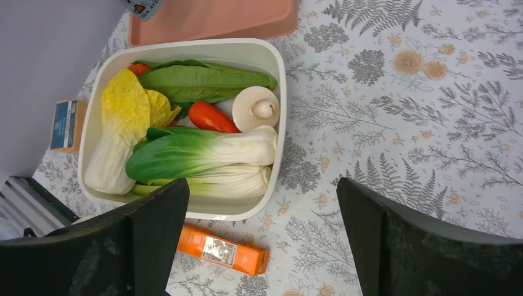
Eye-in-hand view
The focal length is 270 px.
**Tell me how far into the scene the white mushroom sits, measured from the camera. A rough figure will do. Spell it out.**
Fifteen inches

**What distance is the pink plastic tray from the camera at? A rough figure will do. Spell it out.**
Twenty-one inches

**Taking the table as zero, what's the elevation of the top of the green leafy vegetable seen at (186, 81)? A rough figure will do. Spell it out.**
Three inches

